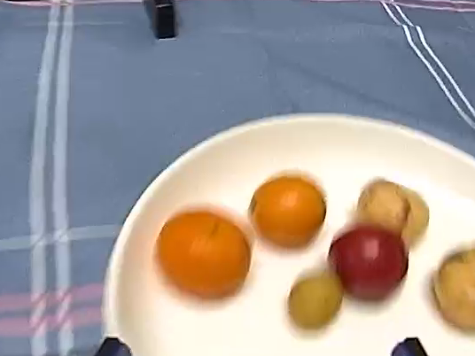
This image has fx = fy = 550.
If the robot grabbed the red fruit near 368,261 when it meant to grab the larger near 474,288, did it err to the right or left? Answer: Left
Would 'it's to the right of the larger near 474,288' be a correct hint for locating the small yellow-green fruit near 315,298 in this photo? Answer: No
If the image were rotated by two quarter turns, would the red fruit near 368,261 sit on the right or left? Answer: Left
